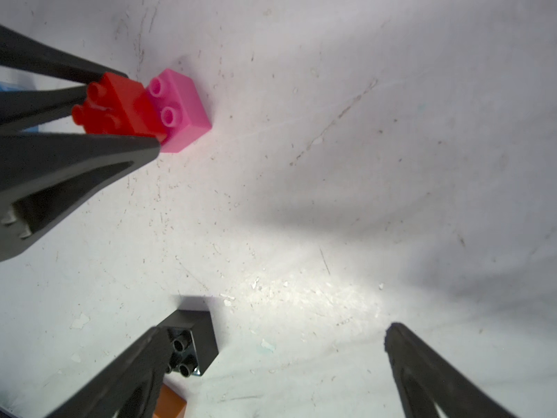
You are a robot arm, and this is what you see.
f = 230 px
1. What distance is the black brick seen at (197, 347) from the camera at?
approximately 15.1cm
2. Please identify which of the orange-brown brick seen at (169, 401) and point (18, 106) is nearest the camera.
point (18, 106)
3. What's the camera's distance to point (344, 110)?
approximately 11.4cm
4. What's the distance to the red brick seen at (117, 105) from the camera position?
approximately 10.6cm
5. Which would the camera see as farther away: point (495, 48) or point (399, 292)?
point (399, 292)
